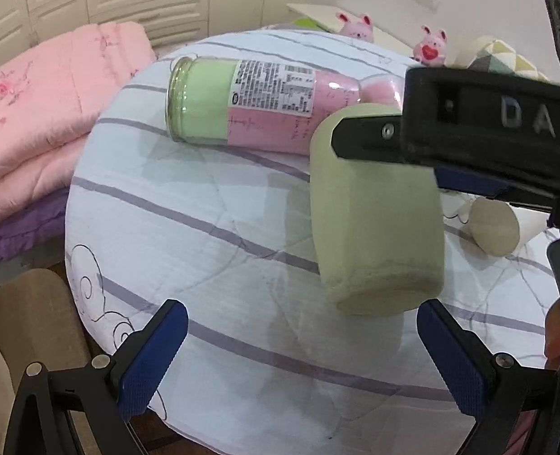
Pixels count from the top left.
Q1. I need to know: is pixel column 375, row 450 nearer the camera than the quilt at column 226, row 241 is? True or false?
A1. true

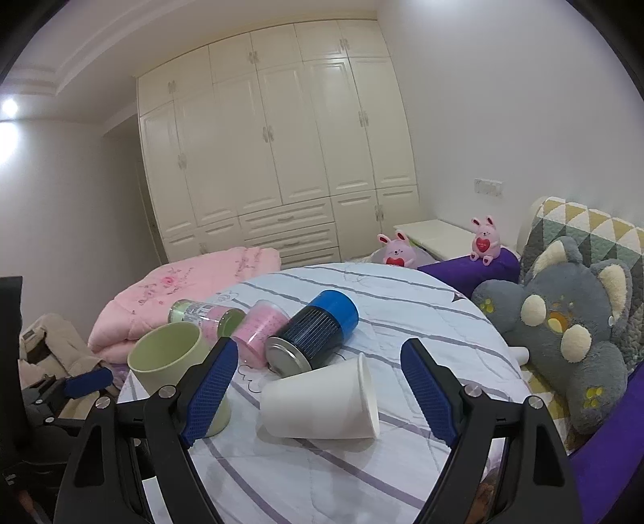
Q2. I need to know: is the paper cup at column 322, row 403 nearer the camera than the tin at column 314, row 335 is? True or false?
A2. true

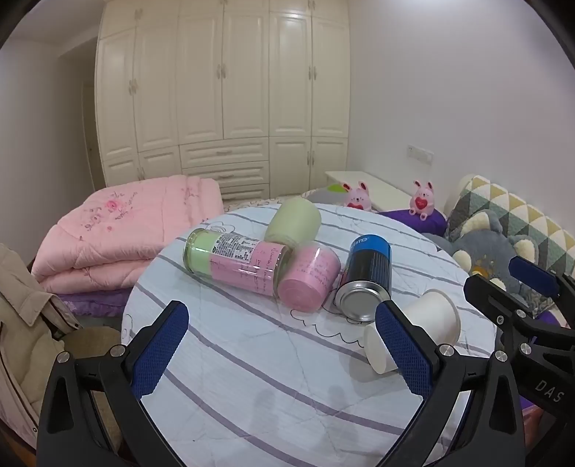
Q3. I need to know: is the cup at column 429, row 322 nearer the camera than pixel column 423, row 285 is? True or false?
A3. true

